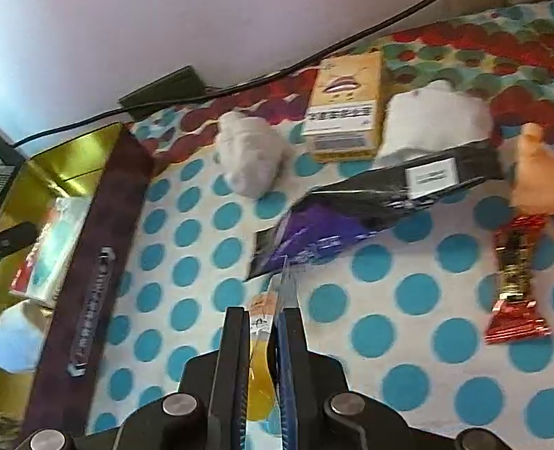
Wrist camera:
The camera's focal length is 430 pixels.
### So is the point at (132, 183) further from the camera than 20cm, would you say?
Yes.

### Which object lies further away from the lens, the point at (236, 216) or the point at (215, 14)?
The point at (215, 14).

### Is the point at (177, 397) at less than 4cm from the camera?
No.

### Tell me the distance from the camera to the point at (461, 446). (in centimeters) No need to be exact.
About 6cm.

